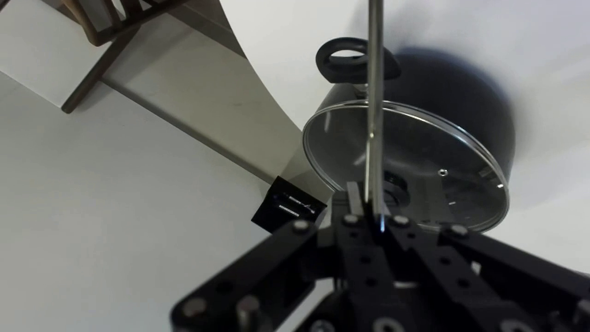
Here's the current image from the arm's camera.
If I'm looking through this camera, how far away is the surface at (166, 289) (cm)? About 108.0 cm.
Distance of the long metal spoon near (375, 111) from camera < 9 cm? No.
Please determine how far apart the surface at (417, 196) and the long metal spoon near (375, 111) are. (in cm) About 28.9 cm.
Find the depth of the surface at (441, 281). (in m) About 0.092 m.
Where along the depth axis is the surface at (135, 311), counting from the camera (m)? About 1.039 m.
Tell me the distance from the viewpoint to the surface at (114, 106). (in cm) About 132.1 cm.
